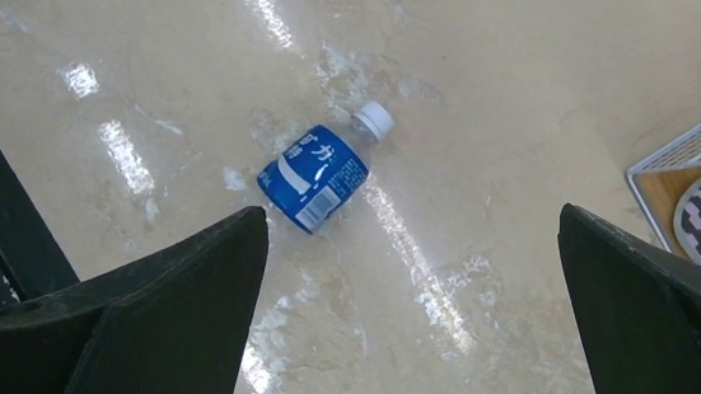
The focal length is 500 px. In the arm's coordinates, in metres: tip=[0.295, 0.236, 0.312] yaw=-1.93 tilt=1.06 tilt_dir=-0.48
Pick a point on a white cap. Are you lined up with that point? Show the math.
White cap: pixel (374, 117)
Going straight down, the gripper lands at: (346, 234)
Gap right in the image ≈ 0.017 m
Gap up in the image ≈ 0.093 m
Image right, in the arm's axes = (cos(yaw), sin(yaw)) = (cos(-1.93), sin(-1.93)) = (-0.352, -0.936)
Image up, in the arm's axes = (-sin(yaw), cos(yaw)) = (0.936, -0.352)
Move = gap right * image right + gap up * image up = 0.017 * (-0.352, -0.936) + 0.093 * (0.936, -0.352) = (0.081, -0.049) m
Target = tip + move = (0.295, 0.236) + (0.081, -0.049) = (0.376, 0.187) m
Length of the move = sqrt(0.081^2 + (-0.049)^2) = 0.095 m
Lined up (within 0.02 m)? 0.095 >= 0.02, so no
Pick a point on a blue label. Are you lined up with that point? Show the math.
Blue label: pixel (318, 173)
Going straight down, the gripper lands at: (346, 234)
Gap right in the image ≈ -0.026 m
Gap up in the image ≈ 0.044 m
Image right, in the arm's axes = (cos(yaw), sin(yaw)) = (cos(-1.93), sin(-1.93)) = (-0.352, -0.936)
Image up, in the arm's axes = (-sin(yaw), cos(yaw)) = (0.936, -0.352)
Move = gap right * image right + gap up * image up = -0.026 * (-0.352, -0.936) + 0.044 * (0.936, -0.352) = (0.050, 0.009) m
Target = tip + move = (0.295, 0.236) + (0.050, 0.009) = (0.345, 0.245) m
Length of the move = sqrt(0.050^2 + 0.009^2) = 0.051 m
Lined up (within 0.02 m)? 0.051 >= 0.02, so no
